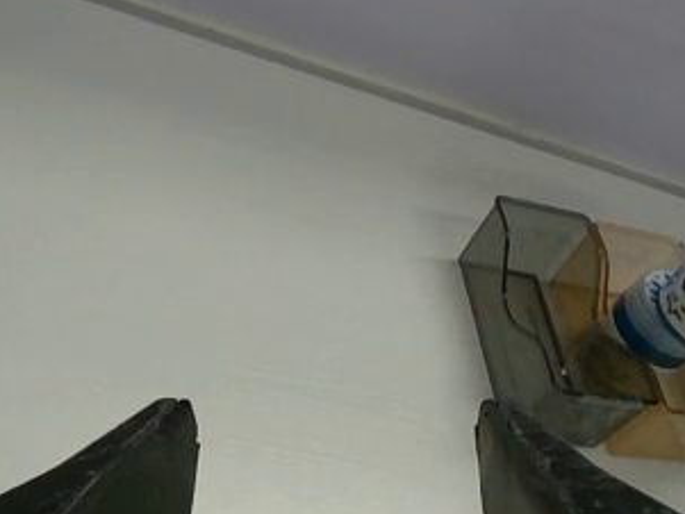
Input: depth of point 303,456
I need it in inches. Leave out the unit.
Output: 19.3
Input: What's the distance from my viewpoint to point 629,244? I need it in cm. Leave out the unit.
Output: 63.4
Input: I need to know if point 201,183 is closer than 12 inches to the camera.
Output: no
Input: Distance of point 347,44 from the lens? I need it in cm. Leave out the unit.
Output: 76.6
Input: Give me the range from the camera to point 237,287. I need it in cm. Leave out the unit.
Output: 55.4
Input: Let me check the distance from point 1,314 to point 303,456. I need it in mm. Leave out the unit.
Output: 179
